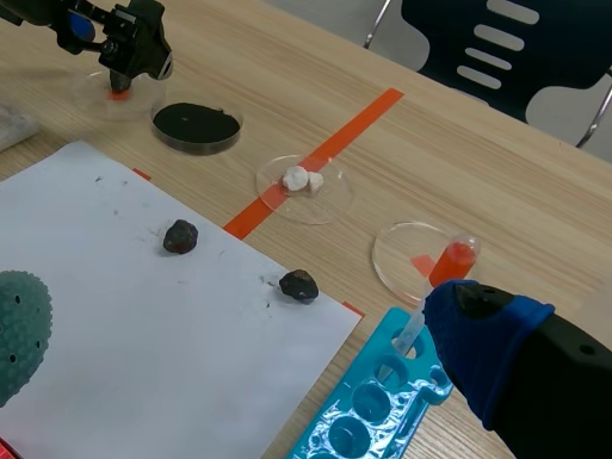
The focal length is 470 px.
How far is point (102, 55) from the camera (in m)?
0.386
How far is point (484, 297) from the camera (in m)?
0.097
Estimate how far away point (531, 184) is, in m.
0.486
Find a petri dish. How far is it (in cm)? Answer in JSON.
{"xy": [306, 208], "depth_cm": 41.5}
